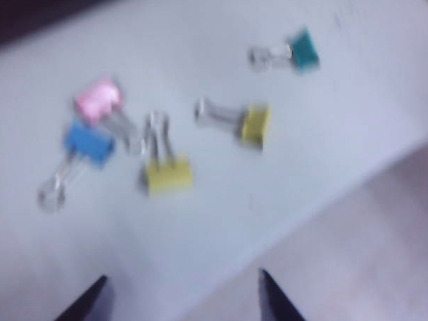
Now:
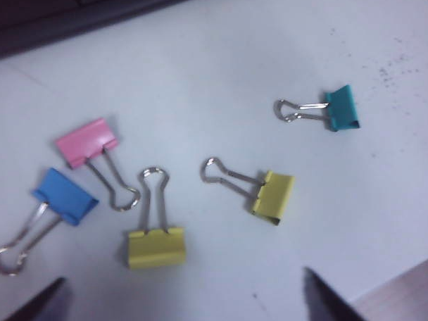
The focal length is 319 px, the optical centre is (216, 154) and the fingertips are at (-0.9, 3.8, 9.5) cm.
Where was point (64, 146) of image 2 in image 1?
[81, 102]
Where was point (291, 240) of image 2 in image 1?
[274, 157]
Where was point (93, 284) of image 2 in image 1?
[122, 207]
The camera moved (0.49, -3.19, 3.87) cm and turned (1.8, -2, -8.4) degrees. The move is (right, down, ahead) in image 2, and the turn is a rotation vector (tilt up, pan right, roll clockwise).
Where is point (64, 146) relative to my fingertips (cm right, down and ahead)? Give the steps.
Same point in image 1: (81, 102)
Lens distortion: small
With the camera's turn undone = (81, 102) rotated by (-1.8, 2, 8.4) degrees = (103, 95)
Parallax in y = 95 − 146 = -51 px
Pixels from centre = 95 − 154 = -59 px
Depth = (focal length × move down − pixels from centre × move ahead) ÷ parallax = (319 × (-3.19) − (-59) × 3.87) ÷ (-51) = (-1017.61 − (-228.33)) ÷ (-51) = -789.28 ÷ (-51) = 15.5 cm
Right of the camera = (x − centre x) × depth ÷ focal length = (64 − 216) × 15.5 ÷ 319 = -7.4 cm
Down from the camera = (y − centre y) × depth ÷ focal length = (146 − 154) × 15.5 ÷ 319 = -0.4 cm
Offset = (right, down, depth) − fingertips = (-7.4, -0.4, 15.5) − (-0.9, 3.8, 9.5) = (-6.5, -4.2, 6.0) cm
Would the fingertips close on that exact spot? no
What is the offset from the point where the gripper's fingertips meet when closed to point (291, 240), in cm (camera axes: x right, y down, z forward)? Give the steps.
Same point in image 1: (274, 157)
Lens distortion: small
With the camera's turn undone = (274, 157) rotated by (-1.8, 2, 8.4) degrees = (284, 176)
Parallax in y = 176 − 240 = -64 px
Pixels from centre = 176 − 154 = 22 px
Depth = (focal length × move down − pixels from centre × move ahead) ÷ parallax = (319 × (-3.19) − 22 × 3.87) ÷ (-64) = (-1017.61 − 85.14) ÷ (-64) = -1102.75 ÷ (-64) = 17.2 cm
Right of the camera = (x − centre x) × depth ÷ focal length = (291 − 216) × 17.2 ÷ 319 = 4.0 cm
Down from the camera = (y − centre y) × depth ÷ focal length = (240 − 154) × 17.2 ÷ 319 = 4.6 cm
Offset = (right, down, depth) − fingertips = (4.0, 4.6, 17.2) − (-0.9, 3.8, 9.5) = (4.9, 0.8, 7.7) cm
Would the fingertips close on that exact spot? no
